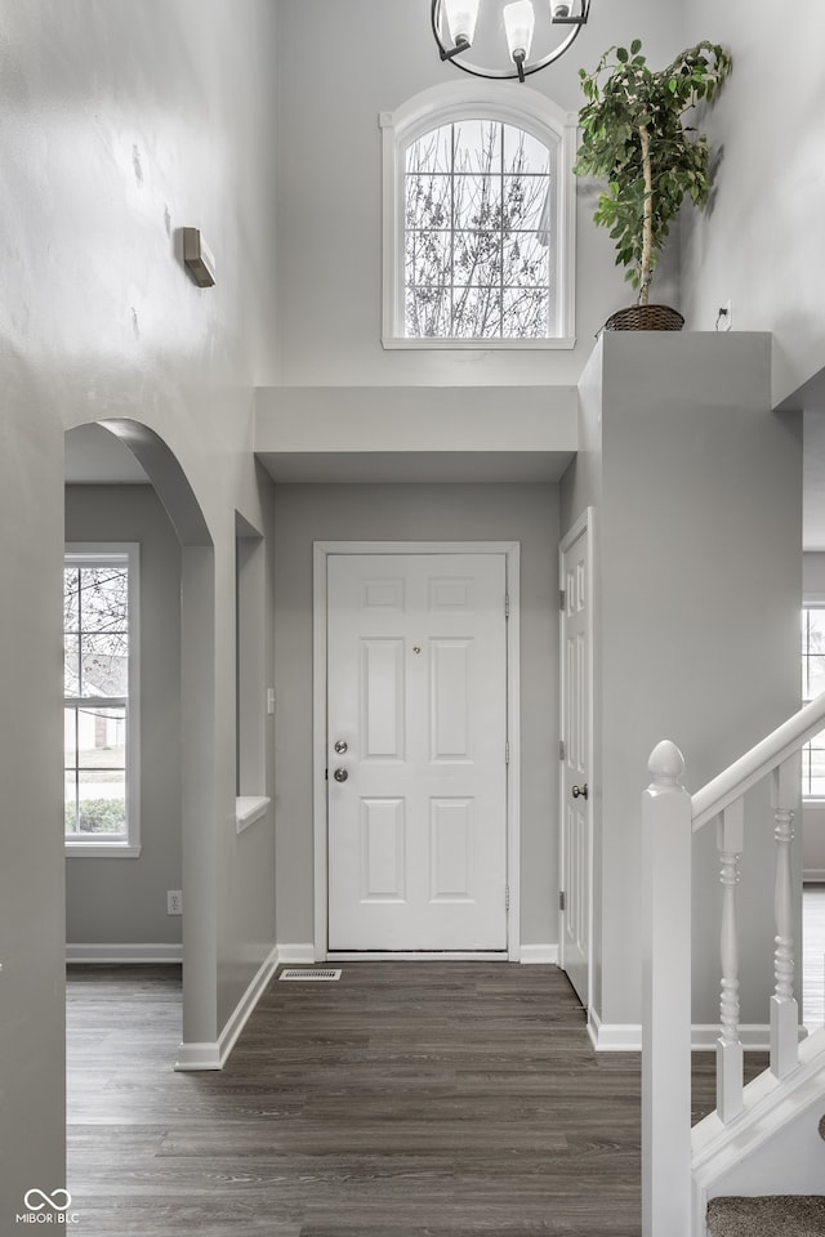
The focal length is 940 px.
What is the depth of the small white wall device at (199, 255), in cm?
285.2
